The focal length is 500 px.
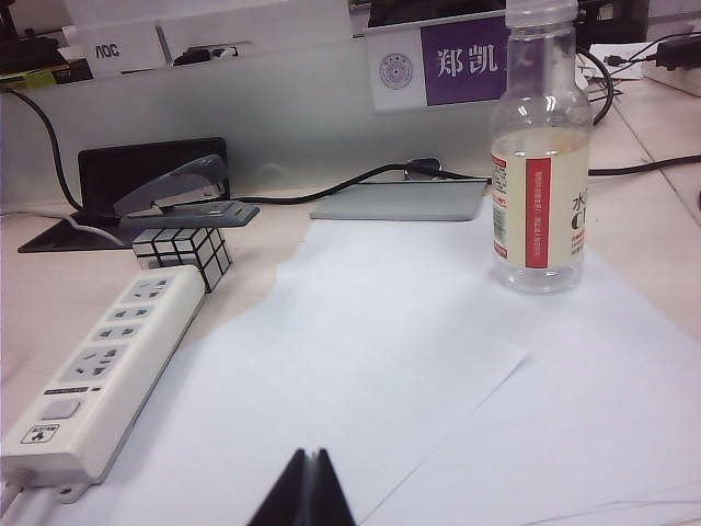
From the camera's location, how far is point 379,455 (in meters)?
0.272

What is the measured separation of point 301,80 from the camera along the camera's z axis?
0.574m

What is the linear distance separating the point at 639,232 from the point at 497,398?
22.7cm

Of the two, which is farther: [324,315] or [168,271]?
[168,271]

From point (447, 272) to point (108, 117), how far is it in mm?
510

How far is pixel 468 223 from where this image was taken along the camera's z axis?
1.599ft

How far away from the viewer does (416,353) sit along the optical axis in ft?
1.106

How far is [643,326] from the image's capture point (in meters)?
0.325

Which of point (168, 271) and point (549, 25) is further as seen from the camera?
point (168, 271)

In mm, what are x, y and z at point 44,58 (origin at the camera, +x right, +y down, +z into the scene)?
(-573, -372, 915)

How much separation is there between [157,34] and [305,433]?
0.689m

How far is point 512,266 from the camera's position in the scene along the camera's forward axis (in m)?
0.371

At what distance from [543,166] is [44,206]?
0.732 metres

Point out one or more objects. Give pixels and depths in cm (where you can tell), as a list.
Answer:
- mirrored cube (183,252): 43.4 cm
- clear plastic bottle (537,153)
- flat button (60,409): 29.5 cm
- power strip (104,372): 31.9 cm
- dark grey stapler (181,190): 42.9 cm

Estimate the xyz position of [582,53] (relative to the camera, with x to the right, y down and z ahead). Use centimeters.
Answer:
(34.6, -32.0, 76.9)

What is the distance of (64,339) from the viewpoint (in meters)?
0.430

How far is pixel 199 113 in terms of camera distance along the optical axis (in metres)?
0.626

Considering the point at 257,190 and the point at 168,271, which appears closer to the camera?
the point at 168,271
